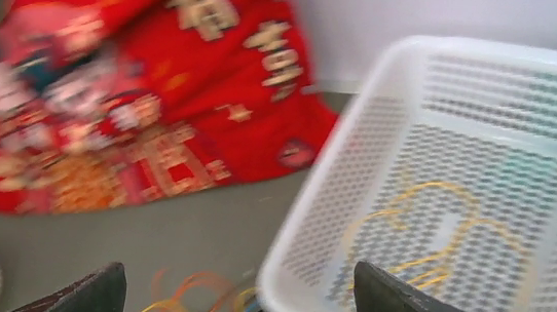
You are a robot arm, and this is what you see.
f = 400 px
<question>Side offset from my fingertips to the white basket at <474, 115>?</question>
<answer>right 27.3 centimetres</answer>
<question>How much reach is still needed along the approach axis to get level with the white basket at <474, 115>?</question>
<answer>about 31.9 centimetres</answer>
